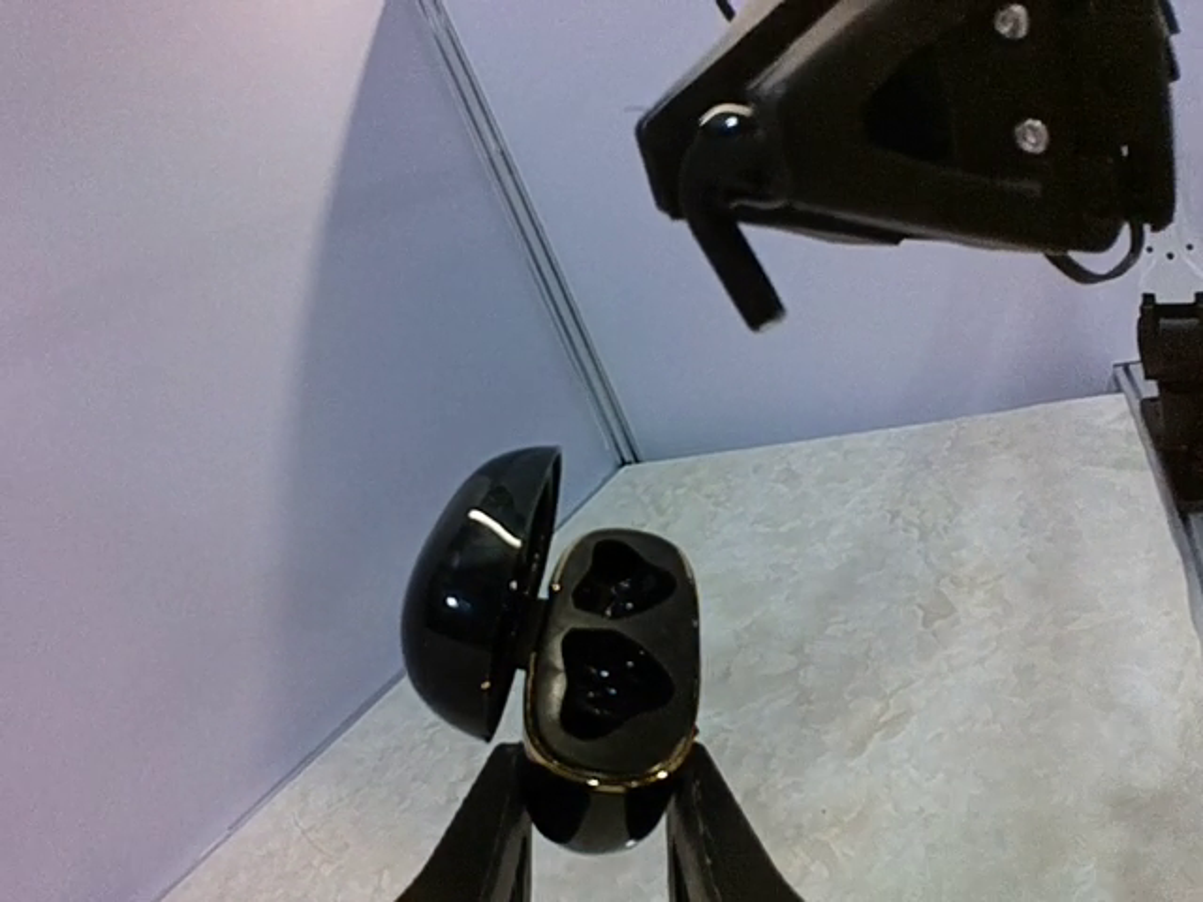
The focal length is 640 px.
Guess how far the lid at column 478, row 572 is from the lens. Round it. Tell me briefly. The depth of the lid at column 478, row 572 is 8 centimetres.
